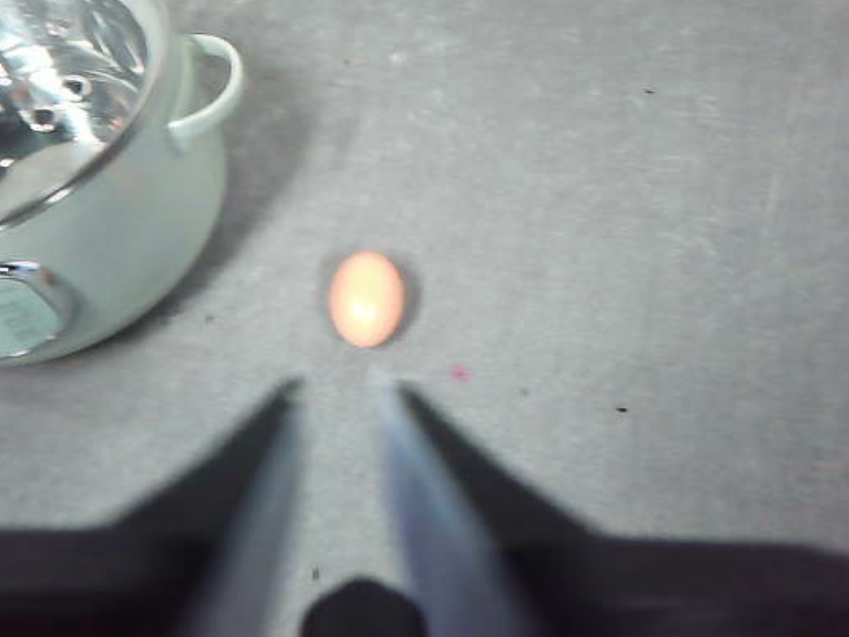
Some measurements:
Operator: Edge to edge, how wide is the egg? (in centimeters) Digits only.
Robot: 4.4
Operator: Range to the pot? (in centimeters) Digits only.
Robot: 37.7
